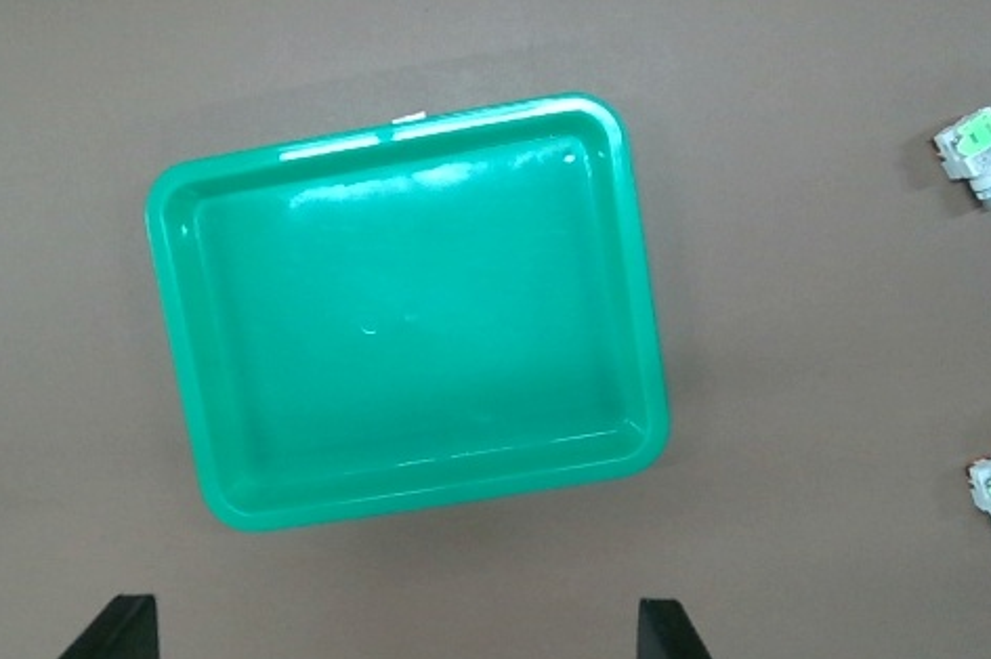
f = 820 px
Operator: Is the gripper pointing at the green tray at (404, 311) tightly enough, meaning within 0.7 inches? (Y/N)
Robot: N
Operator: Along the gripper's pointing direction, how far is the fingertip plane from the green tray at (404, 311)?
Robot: That'd be 43 centimeters.
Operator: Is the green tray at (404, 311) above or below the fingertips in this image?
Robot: In the image, the green tray at (404, 311) is above the fingertips.
